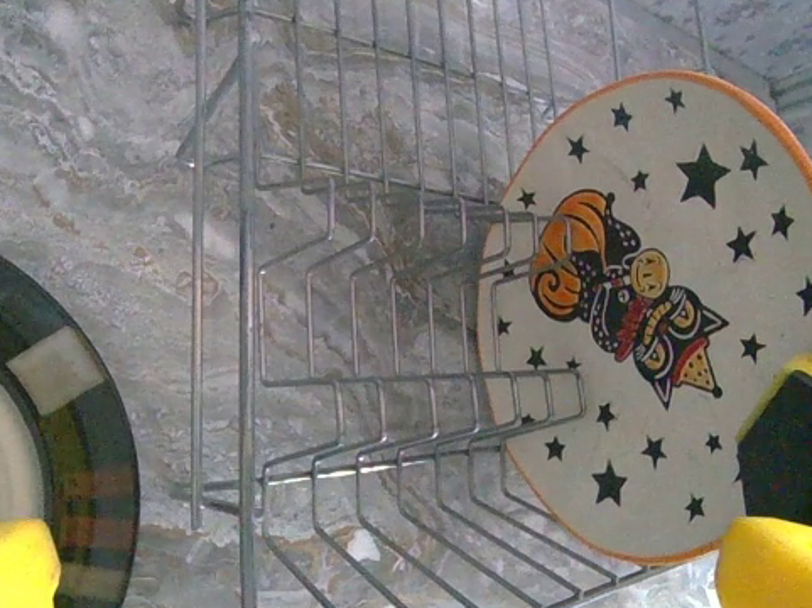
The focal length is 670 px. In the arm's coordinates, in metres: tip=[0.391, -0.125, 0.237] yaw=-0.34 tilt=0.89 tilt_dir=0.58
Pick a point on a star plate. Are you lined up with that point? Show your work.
Star plate: pixel (667, 314)
Where the gripper would land if it went straight down: (71, 491)
Error right in the picture ≈ 0.212 m
Error up in the picture ≈ 0.074 m
Picture right, in the arm's axes = (cos(yaw), sin(yaw)) = (cos(-0.34), sin(-0.34)) = (0.943, -0.333)
Picture up, in the arm's axes = (-sin(yaw), cos(yaw)) = (0.333, 0.943)
Move = error right × picture right + error up × picture up = 0.212 × (0.943, -0.333) + 0.074 × (0.333, 0.943) = (0.225, -0.001) m
Target = tip + move = (0.391, -0.125) + (0.225, -0.001) = (0.616, -0.126) m
Distance to move = √(0.225² + (-0.001)²) = 0.225 m
Lined up (within 0.02 m)? 0.225 ≥ 0.02, so no
